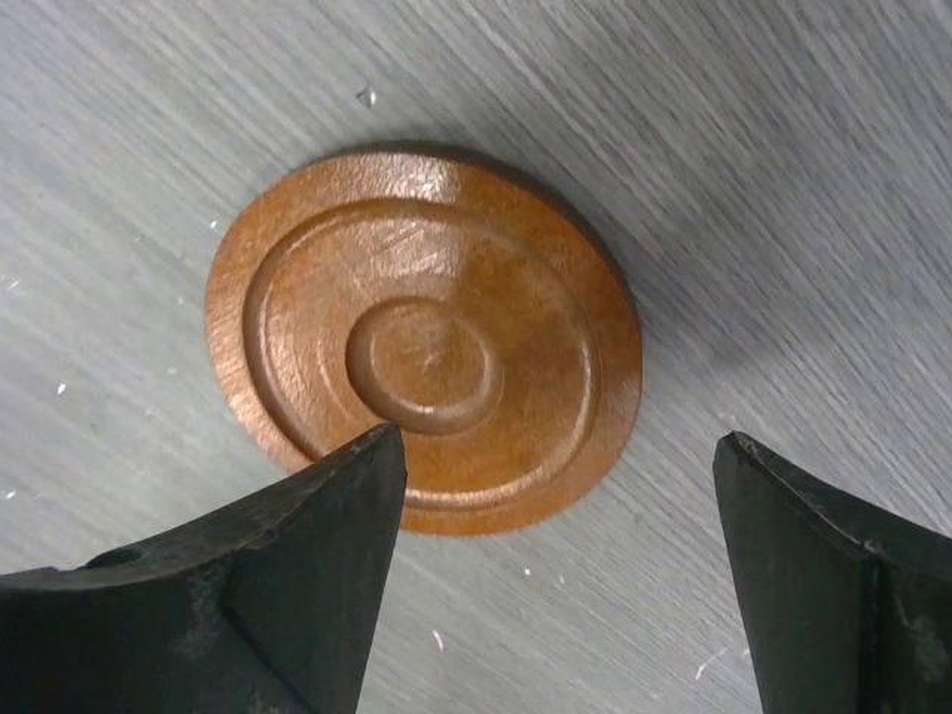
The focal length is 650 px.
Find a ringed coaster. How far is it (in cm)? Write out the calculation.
Pixel: (418, 301)
Edge pixels: (227, 235), (630, 434)
Apparent span = √((630 − 227)² + (434 − 235)²) = 449 px
Real span ≈ 10.8 cm
Distance = focal length × real span / apparent span = 650 × 10.8 / 449 = 15.6 cm
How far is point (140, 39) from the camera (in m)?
0.136
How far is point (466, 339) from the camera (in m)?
0.160
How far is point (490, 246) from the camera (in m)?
0.146
